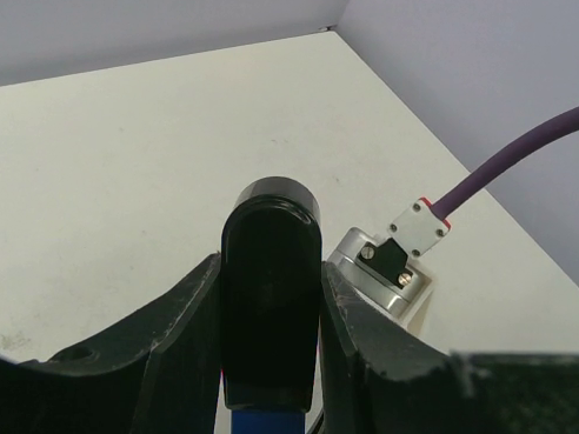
Q1. Depth of point [387, 215] from the viewer? Roughly is fine. Tell me briefly.
A1. Around 58 cm.

Q2. Tell me how far into the scene point [224, 309] sits, measured from the camera. Roughly is fine. Tell me briefly.
A2. Somewhere near 10 cm.

Q3. how far point [160, 19] from point [559, 326]
Roughly is fine. Tell me briefly.
A3. Around 62 cm.

Q4. How far is point [160, 19] from me, looking through this camera? Roughly is fine. Answer in a sentence.
A4. Its depth is about 54 cm.

